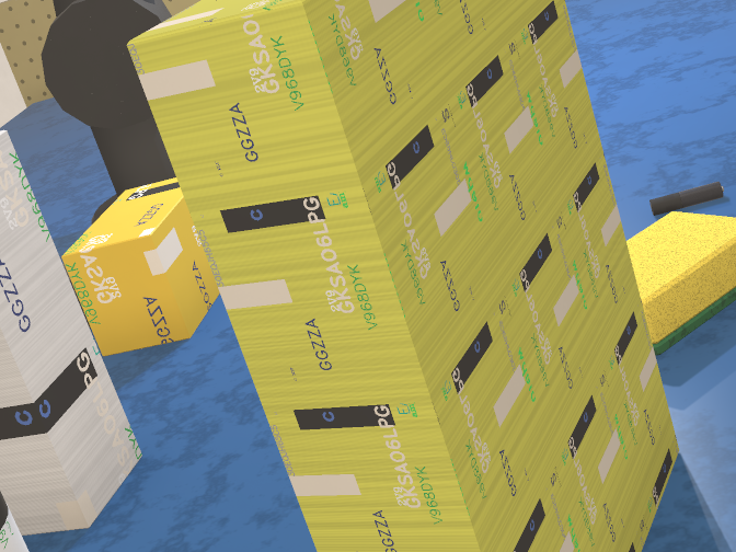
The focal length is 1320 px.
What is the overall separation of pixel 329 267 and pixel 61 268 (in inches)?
14.28

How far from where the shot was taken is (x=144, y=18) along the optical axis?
102.8 centimetres

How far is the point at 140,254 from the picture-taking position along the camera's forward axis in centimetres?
87.0

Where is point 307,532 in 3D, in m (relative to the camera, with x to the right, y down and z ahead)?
(-0.028, 0.119, 0.615)

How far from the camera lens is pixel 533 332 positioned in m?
0.450

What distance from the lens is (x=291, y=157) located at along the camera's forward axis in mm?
359

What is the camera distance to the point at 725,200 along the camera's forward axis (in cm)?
82.8

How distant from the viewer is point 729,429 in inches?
23.12

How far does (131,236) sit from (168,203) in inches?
2.24

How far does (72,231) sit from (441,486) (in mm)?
908

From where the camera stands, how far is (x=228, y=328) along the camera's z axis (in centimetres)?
88.7

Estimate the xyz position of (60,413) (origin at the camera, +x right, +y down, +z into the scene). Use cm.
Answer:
(-15.8, 7.1, 67.7)

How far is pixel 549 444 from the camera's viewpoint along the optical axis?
17.78 inches

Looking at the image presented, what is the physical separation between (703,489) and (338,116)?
0.284 meters

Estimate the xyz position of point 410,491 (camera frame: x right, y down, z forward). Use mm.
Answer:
(13, 64, 396)

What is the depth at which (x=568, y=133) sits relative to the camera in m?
0.500

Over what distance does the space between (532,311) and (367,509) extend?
3.67 inches
